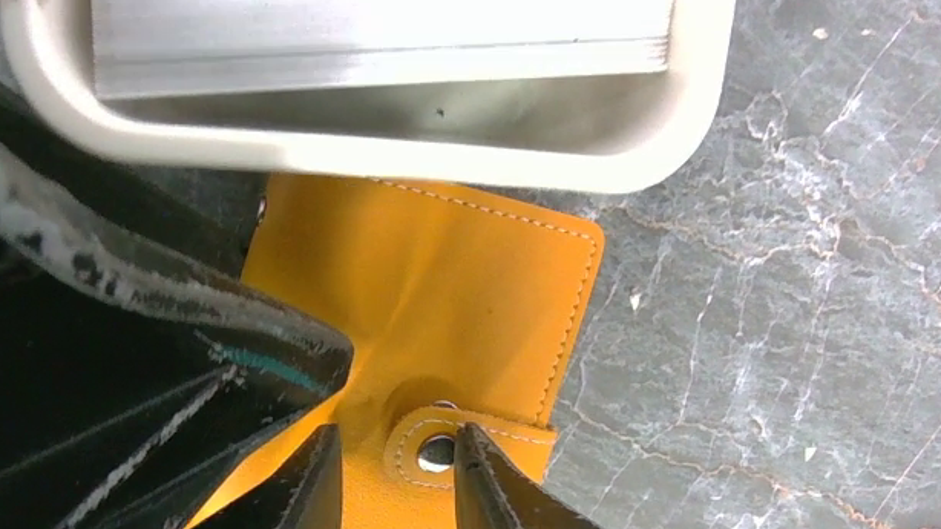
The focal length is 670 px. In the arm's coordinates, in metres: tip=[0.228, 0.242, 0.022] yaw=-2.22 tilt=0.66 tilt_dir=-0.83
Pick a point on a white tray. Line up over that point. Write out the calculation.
White tray: at (600, 135)
Going straight down, the gripper lands at: (394, 429)
Gap right in the picture ≈ 0.031 m
Gap up in the picture ≈ 0.062 m
Picture right, in the arm's axes = (cos(yaw), sin(yaw)) = (cos(-2.22), sin(-2.22)) = (-0.605, -0.797)
Picture up, in the arm's axes = (-sin(yaw), cos(yaw)) = (0.797, -0.605)
Move = gap right × picture right + gap up × picture up = 0.031 × (-0.605, -0.797) + 0.062 × (0.797, -0.605) = (0.031, -0.062) m
Target = tip + move = (0.228, 0.242) + (0.031, -0.062) = (0.259, 0.180) m
Length of the move = √(0.031² + (-0.062)²) = 0.069 m
Lined up already (within 0.02 m)? 0.069 ≥ 0.02, so no
